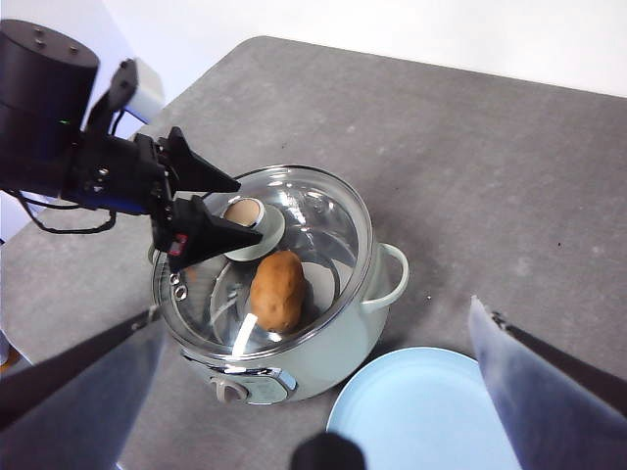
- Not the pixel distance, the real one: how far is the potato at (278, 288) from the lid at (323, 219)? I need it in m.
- 0.109m.
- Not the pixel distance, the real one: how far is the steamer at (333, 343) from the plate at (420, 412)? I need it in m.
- 0.127m.
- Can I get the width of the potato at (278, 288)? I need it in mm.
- 60mm.
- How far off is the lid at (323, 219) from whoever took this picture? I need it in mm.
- 529mm.
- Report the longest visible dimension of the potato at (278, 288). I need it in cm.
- 9.1cm.
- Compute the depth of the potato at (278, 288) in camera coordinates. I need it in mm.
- 466mm.
